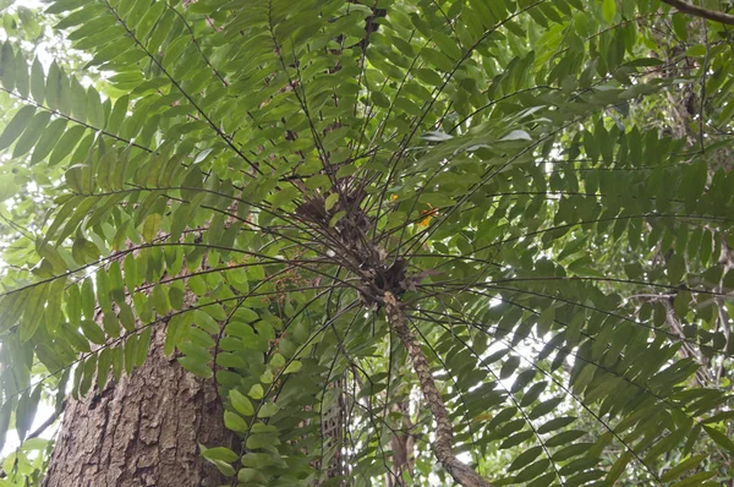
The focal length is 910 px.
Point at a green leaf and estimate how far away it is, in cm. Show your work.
Location: (31, 133)
Edges: (15, 157), (47, 111)
Size in pixels = √((47 − 15)² + (157 − 111)²) = 56 px
True size ≈ 11.7 cm
Depth = focal length × true size / size in pixels = 910 × 11.7 / 56 = 190.1 cm
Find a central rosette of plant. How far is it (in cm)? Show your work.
Location: (355, 242)
Edges: (319, 195), (395, 295)
Size in pixels = √((395 − 319)² + (295 − 195)²) = 126 px
True size ≈ 28.8 cm
Depth = focal length × true size / size in pixels = 910 × 28.8 / 126 = 208.0 cm
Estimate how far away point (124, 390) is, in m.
2.26
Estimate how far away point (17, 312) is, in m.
1.83
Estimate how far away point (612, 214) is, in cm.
201.8
